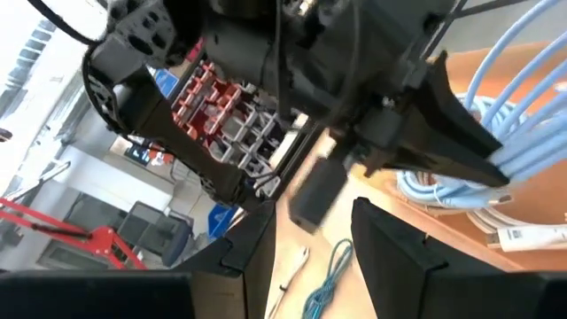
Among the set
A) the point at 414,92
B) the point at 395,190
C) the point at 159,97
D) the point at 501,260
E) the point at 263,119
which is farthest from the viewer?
the point at 263,119

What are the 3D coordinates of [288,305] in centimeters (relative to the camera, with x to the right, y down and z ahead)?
(0.6, 22.5, 44.9)

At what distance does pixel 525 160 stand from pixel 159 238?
357.2cm

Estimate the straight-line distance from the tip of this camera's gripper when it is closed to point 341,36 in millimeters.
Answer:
89

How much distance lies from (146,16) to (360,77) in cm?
14.3

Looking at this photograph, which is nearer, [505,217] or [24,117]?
[505,217]

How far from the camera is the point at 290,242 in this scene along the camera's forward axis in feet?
1.764

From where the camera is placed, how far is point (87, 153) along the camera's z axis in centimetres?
457.5

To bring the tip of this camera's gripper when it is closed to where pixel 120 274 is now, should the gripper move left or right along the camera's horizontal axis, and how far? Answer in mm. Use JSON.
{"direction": "left", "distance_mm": 31}

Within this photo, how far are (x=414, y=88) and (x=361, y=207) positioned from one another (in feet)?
0.369

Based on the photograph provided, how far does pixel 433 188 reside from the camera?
10.84 inches

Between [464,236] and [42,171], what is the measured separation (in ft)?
18.463

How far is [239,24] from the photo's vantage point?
0.178 m

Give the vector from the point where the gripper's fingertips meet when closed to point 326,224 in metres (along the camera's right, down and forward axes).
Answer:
(0.059, 0.085, 0.367)

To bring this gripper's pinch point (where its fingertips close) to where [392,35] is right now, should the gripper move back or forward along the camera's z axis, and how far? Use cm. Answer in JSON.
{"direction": "forward", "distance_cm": 2.2}

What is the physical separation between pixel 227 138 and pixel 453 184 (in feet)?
7.098

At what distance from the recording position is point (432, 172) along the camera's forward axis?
18.8 cm

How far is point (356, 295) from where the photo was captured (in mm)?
354

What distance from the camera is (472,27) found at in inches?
71.52

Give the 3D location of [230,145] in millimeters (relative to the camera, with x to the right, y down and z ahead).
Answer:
(-429, -130, 2293)

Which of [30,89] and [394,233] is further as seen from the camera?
[30,89]

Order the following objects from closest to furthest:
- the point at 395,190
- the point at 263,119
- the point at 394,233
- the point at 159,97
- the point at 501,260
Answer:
the point at 394,233 < the point at 501,260 < the point at 395,190 < the point at 159,97 < the point at 263,119

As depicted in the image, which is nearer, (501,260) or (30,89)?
(501,260)

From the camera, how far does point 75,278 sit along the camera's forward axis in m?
0.035

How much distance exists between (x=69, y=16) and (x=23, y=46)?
1.995 ft

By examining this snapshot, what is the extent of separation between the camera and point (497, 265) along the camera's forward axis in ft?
0.824

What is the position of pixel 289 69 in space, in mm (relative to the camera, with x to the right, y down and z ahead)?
(3, -56, 173)
